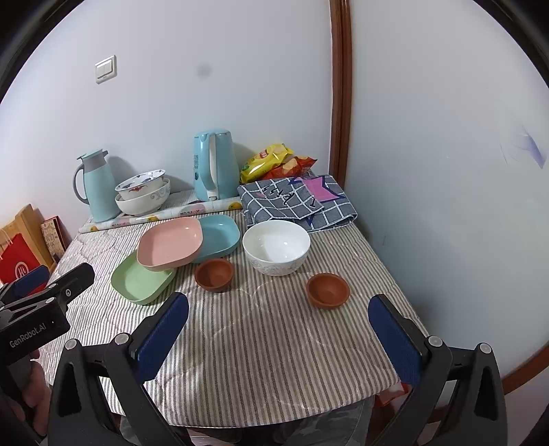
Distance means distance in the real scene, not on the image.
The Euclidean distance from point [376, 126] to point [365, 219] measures 30 centimetres.
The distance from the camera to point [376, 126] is 50 centimetres.
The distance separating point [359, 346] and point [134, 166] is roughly 83 centimetres.
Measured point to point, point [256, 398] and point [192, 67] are 82 centimetres apart.
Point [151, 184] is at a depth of 51 centimetres.
